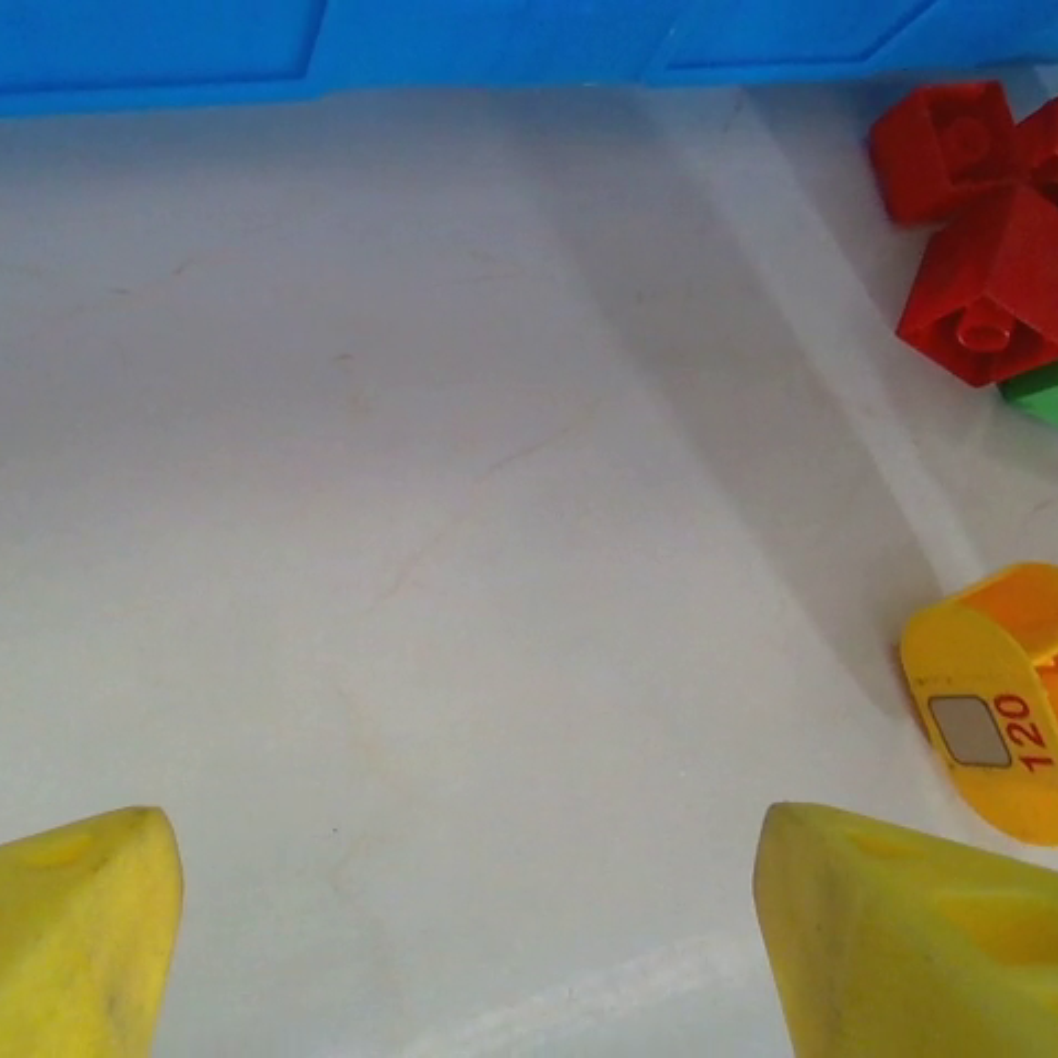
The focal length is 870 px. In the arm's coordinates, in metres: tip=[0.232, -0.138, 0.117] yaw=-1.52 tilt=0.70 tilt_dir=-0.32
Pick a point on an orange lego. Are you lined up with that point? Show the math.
Orange lego: pixel (1048, 706)
Where the gripper would land if it went straight down: (329, 776)
Gap right in the picture ≈ 0.155 m
Gap up in the picture ≈ 0.014 m
Picture right, in the arm's axes = (cos(yaw), sin(yaw)) = (cos(-1.52), sin(-1.52)) = (0.051, -0.999)
Picture up, in the arm's axes = (-sin(yaw), cos(yaw)) = (0.999, 0.051)
Move = gap right × picture right + gap up × picture up = 0.155 × (0.051, -0.999) + 0.014 × (0.999, 0.051) = (0.022, -0.154) m
New position = tip + move = (0.232, -0.138) + (0.022, -0.154) = (0.254, -0.292) m
Distance to move = √(0.022² + (-0.154)²) = 0.156 m
Lined up (within 0.02 m)? 0.156 ≥ 0.02, so no
